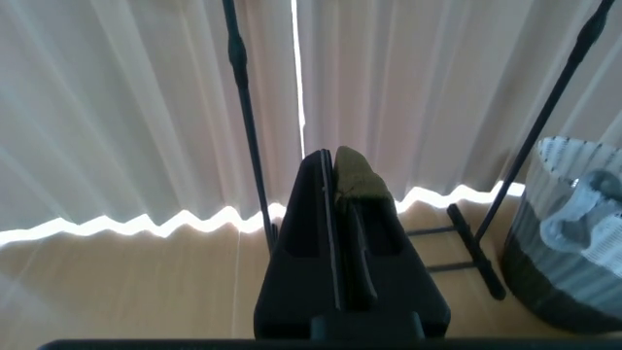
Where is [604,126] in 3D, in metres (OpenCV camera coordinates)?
(1.116, -0.176, 1.193)

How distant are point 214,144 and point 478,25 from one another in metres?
0.891

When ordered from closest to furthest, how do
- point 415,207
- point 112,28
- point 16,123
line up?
point 112,28
point 16,123
point 415,207

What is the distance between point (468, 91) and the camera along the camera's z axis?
1.033 m

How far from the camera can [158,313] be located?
3.480 ft

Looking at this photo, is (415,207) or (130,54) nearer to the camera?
(130,54)

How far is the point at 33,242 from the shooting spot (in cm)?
127.8

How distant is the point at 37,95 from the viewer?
93.7cm

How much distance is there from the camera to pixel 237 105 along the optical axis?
1.002 m

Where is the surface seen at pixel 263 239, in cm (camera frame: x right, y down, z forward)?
(-17.6, 25.9, 126.2)

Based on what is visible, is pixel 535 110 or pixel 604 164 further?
pixel 535 110

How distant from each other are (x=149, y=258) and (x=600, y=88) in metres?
1.715

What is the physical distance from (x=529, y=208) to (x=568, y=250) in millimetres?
203

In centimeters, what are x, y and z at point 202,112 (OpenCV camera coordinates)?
(-33.8, -19.8, 102.0)

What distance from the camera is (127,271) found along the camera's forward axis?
117.8 centimetres

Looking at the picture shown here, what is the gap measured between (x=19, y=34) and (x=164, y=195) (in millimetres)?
659

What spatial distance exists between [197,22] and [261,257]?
80.9cm

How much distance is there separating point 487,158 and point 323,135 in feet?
2.216

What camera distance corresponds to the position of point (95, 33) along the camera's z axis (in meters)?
0.843

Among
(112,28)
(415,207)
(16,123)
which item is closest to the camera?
(112,28)

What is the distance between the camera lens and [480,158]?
4.078 ft

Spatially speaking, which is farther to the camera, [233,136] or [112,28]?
[233,136]

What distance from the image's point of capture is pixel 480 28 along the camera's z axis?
2.950 feet
